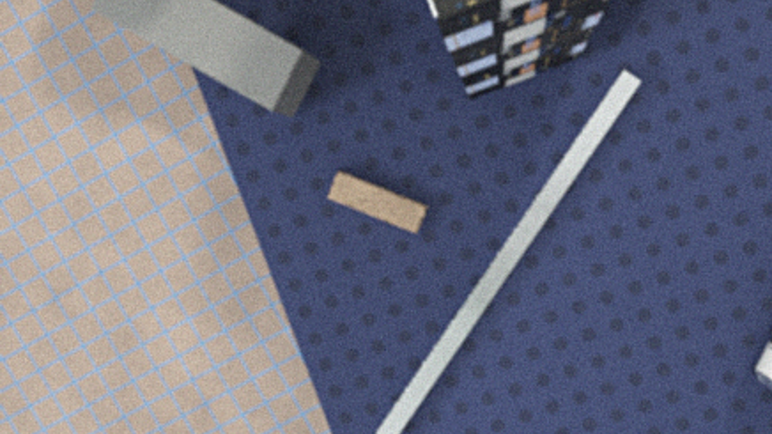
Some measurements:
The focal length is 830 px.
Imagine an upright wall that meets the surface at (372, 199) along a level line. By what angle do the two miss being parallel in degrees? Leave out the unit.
89

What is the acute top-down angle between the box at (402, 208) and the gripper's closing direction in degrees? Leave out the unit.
20

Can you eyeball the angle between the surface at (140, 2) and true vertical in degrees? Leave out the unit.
90

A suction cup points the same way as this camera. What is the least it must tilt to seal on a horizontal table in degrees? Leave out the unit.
9

